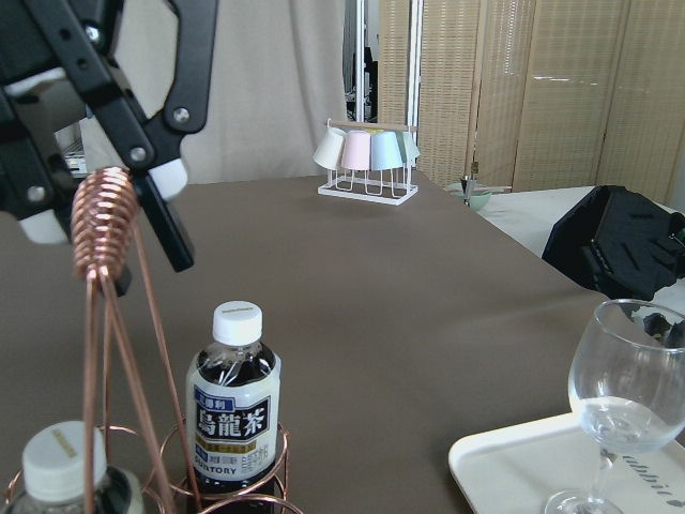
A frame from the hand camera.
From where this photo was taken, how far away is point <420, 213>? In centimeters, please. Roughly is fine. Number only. 112
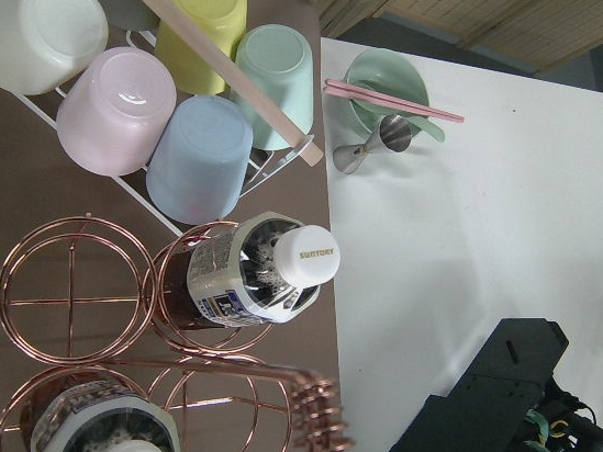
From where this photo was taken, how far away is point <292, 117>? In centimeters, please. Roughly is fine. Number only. 41
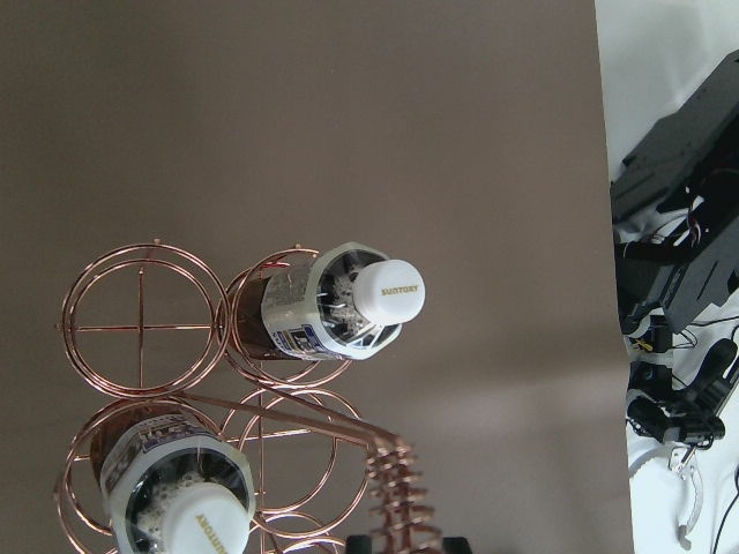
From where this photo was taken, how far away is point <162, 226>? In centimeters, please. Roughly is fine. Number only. 49
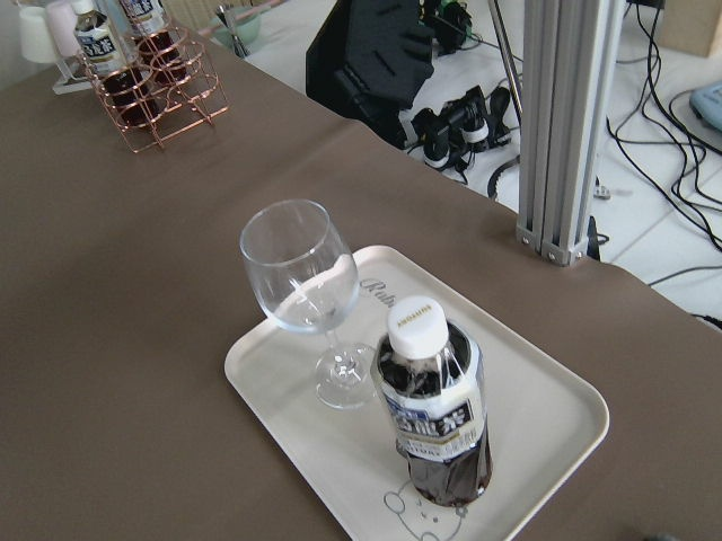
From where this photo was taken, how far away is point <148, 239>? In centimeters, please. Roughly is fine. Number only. 70
